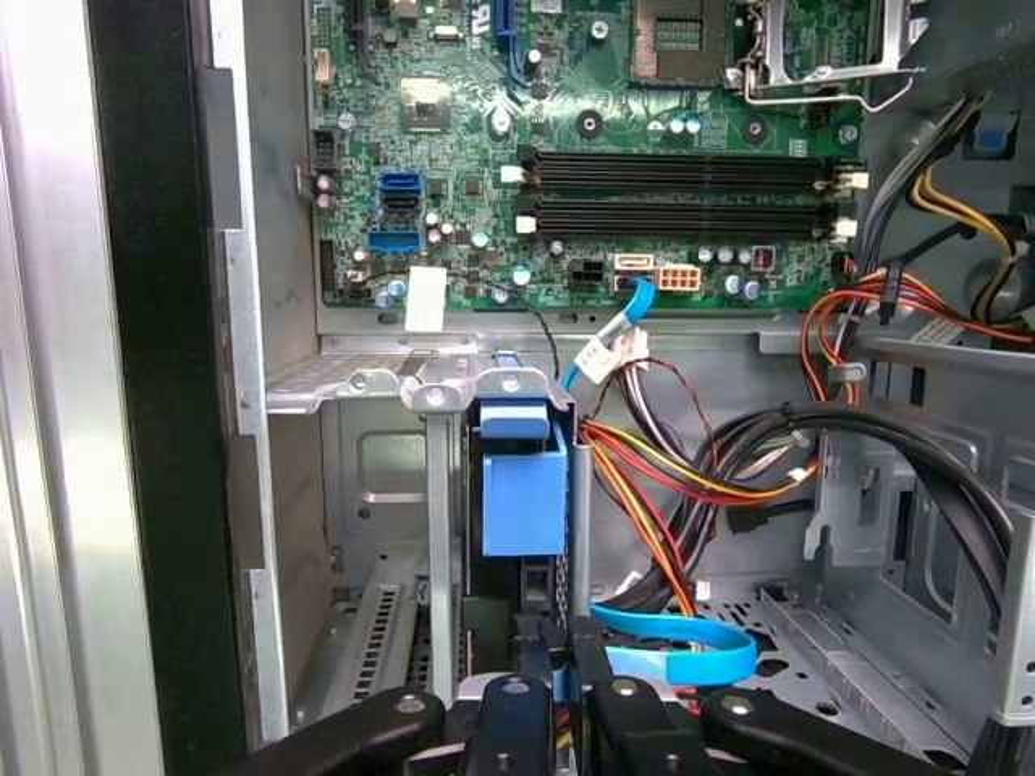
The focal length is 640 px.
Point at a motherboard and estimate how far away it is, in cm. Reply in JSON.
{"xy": [558, 152], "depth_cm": 27.5}
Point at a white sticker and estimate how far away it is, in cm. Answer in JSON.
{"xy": [426, 298], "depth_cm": 22.8}
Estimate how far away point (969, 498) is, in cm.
21.7
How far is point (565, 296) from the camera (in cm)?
29.1
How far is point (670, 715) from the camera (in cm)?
10.3
